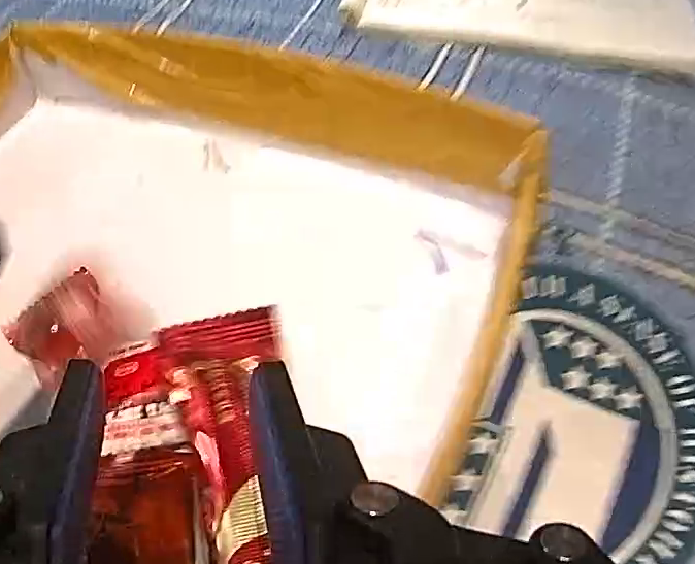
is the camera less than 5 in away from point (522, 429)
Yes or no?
No
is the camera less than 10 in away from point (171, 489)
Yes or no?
Yes
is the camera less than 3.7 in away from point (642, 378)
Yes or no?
No
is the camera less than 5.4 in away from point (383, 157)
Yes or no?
No
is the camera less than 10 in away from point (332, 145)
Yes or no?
Yes
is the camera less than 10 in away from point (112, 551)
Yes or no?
Yes
